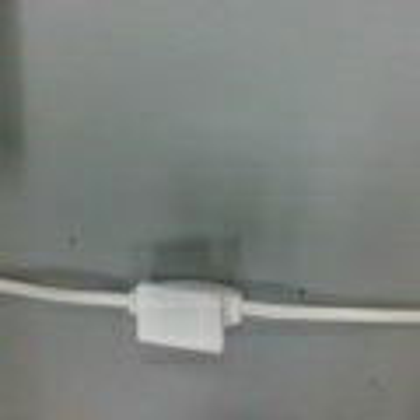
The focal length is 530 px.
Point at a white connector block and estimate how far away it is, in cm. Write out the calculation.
Location: (187, 316)
Edge pixels: (138, 316), (239, 316)
Apparent size = 239 - 138 = 101 px
True size ≈ 5.0 cm
Depth = focal length × true size / apparent size = 530 × 5.0 / 101 = 26.2 cm
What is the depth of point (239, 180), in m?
0.27
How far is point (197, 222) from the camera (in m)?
0.27
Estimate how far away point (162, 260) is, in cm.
27.7
